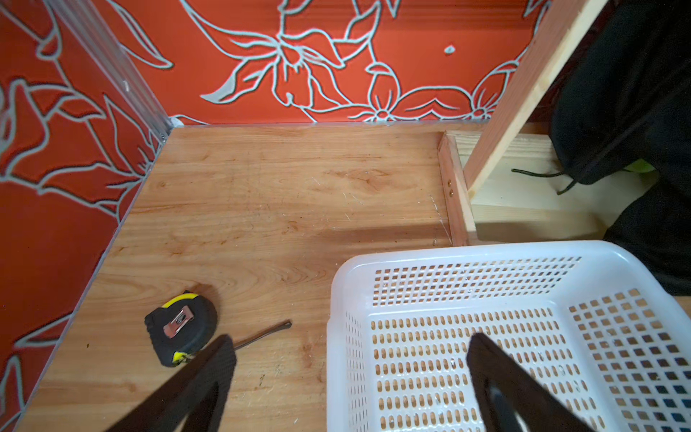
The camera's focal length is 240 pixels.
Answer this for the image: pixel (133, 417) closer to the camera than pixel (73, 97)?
Yes

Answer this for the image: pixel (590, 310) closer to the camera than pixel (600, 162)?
Yes

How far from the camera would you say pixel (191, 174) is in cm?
About 47 cm

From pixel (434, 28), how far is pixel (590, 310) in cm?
About 47 cm

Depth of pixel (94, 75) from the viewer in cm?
About 40 cm

